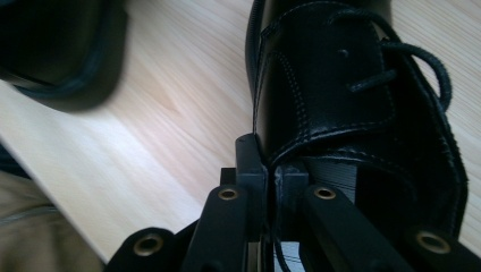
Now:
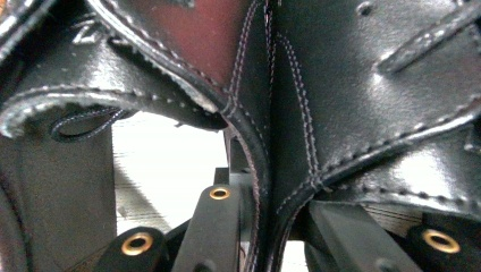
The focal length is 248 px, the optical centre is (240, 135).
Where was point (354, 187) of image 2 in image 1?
moved
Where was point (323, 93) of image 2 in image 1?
moved
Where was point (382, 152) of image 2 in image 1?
moved
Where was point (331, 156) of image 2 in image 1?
moved
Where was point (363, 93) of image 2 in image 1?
moved
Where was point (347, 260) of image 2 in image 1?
on the gripper
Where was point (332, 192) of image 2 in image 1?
on the gripper
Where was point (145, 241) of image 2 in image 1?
on the gripper
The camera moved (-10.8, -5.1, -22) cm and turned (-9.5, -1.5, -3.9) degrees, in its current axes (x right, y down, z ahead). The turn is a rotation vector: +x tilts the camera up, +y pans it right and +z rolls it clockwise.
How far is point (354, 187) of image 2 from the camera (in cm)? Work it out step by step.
Match in image 1: it moved, so can't triangulate
Estimated depth: about 6.0 cm
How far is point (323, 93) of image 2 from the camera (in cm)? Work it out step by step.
Match in image 1: it moved, so can't triangulate
Estimated depth: about 6.9 cm
